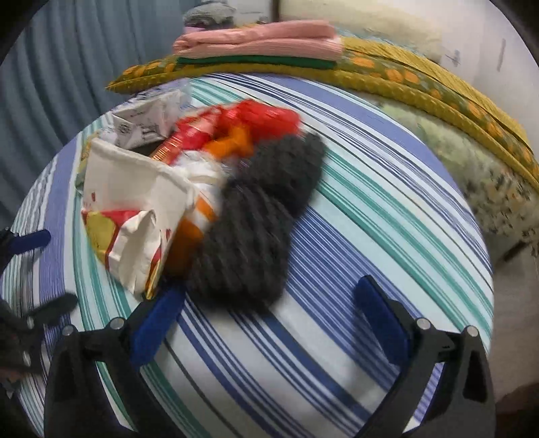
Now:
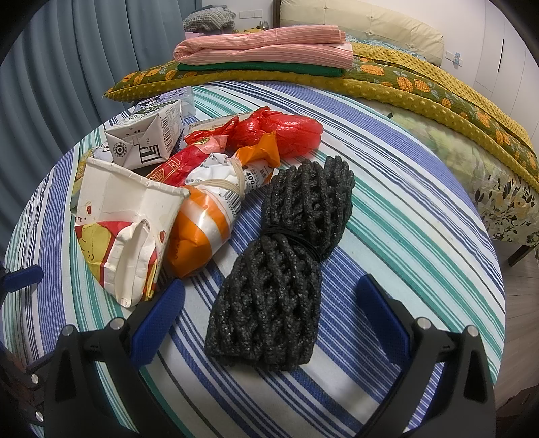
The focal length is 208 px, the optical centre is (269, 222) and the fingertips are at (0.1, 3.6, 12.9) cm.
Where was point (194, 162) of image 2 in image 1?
[189, 140]
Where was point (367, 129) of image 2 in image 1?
[356, 117]
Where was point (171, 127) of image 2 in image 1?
[170, 111]
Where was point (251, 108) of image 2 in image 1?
[243, 97]
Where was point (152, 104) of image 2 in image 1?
[152, 93]
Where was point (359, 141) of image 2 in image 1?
[350, 129]
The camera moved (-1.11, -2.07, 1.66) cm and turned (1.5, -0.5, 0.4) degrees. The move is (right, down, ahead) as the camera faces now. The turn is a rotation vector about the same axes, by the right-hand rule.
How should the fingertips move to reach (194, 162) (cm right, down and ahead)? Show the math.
Match in image 1: (189, 140)
Lens distortion: too large to triangulate
Depth ≈ 14.0 cm
Right of the camera ≈ -5.5 cm
Down from the camera ≈ -4.4 cm
Offset = (right, down, depth) − fingertips = (-5.5, -4.4, 14.0) − (0.1, 3.6, 12.9) = (-5.6, -8.0, 1.1) cm
Between the fingers? no
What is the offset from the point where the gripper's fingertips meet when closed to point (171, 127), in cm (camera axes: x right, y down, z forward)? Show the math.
Match in image 1: (170, 111)
Lens distortion: too large to triangulate
Depth ≈ 14.2 cm
Right of the camera ≈ -8.0 cm
Down from the camera ≈ -7.7 cm
Offset = (right, down, depth) − fingertips = (-8.0, -7.7, 14.2) − (0.1, 3.6, 12.9) = (-8.1, -11.3, 1.3) cm
Between the fingers? no
